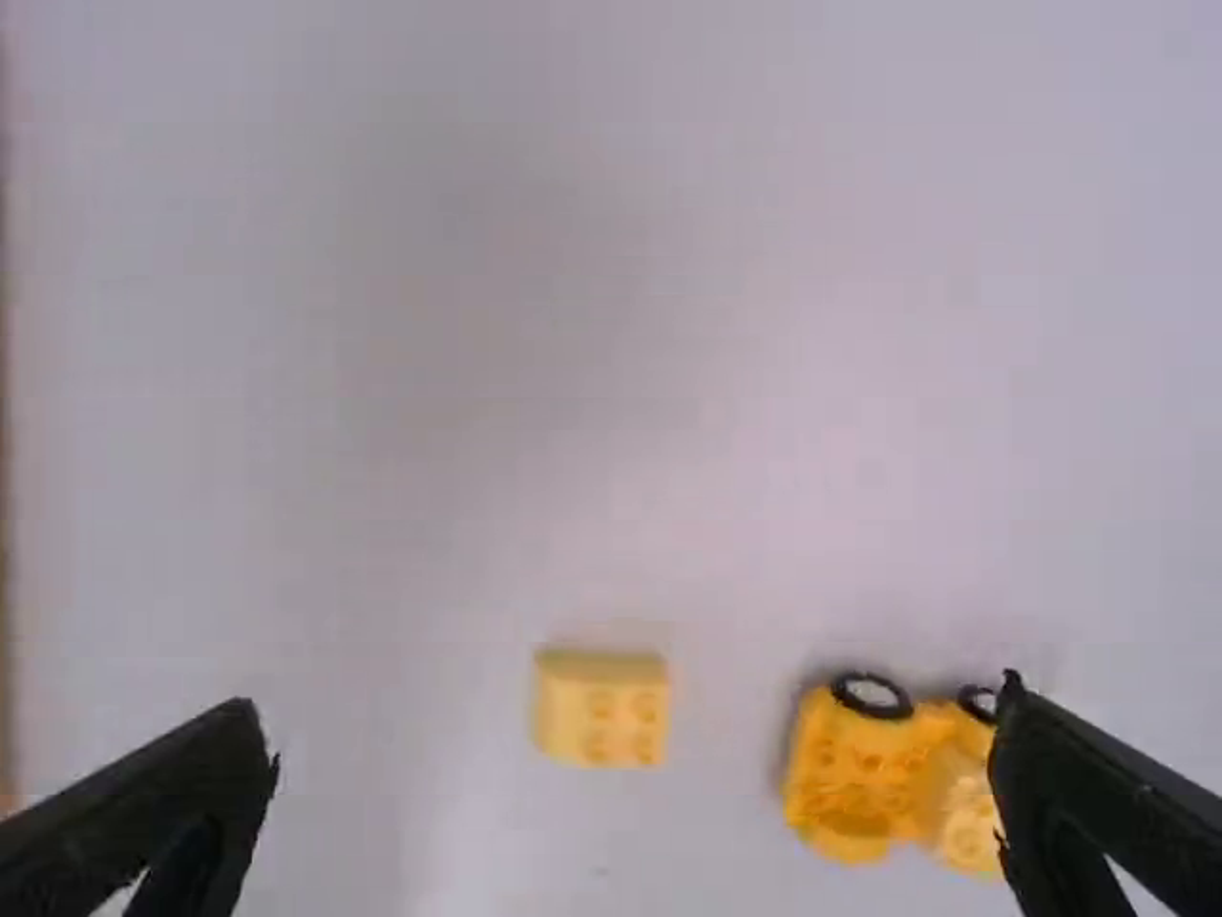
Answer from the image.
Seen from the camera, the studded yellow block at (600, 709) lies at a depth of 254 millimeters.
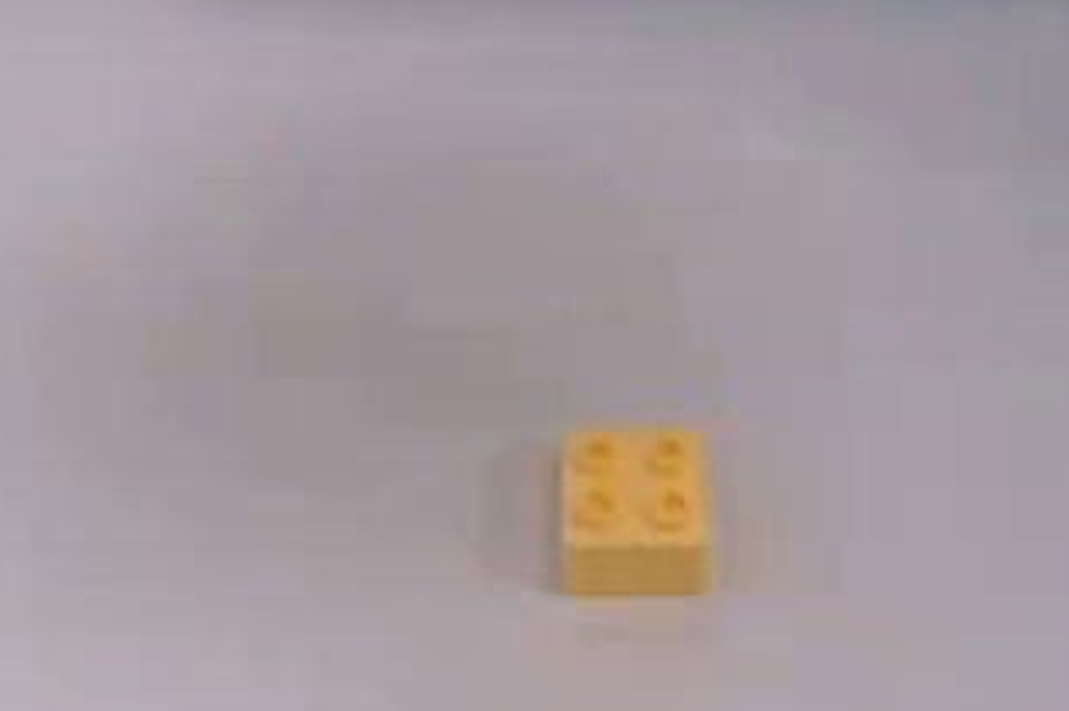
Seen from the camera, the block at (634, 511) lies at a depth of 297 millimeters.
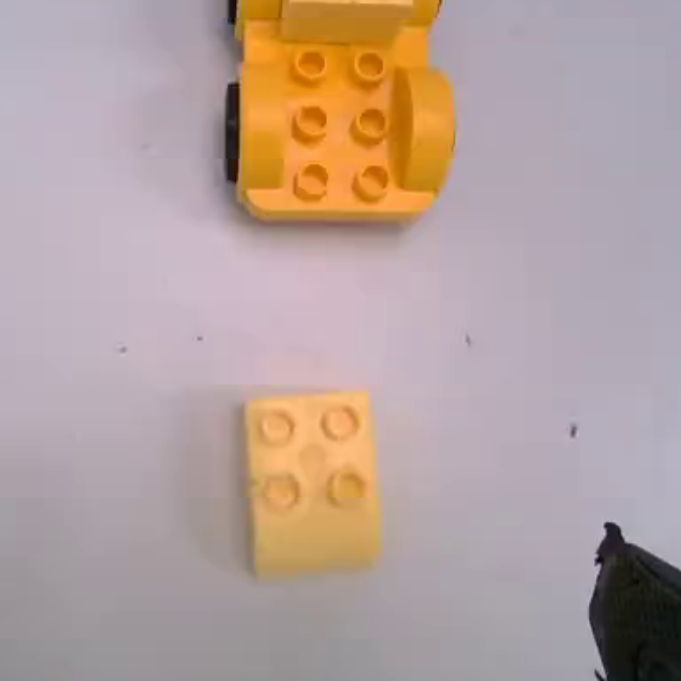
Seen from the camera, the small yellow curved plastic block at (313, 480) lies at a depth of 172 millimeters.
